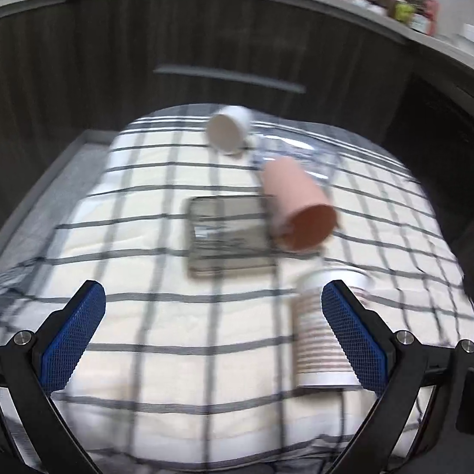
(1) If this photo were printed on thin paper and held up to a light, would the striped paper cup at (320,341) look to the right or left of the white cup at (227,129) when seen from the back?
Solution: left
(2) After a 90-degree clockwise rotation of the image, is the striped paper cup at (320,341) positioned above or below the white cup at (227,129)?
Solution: below
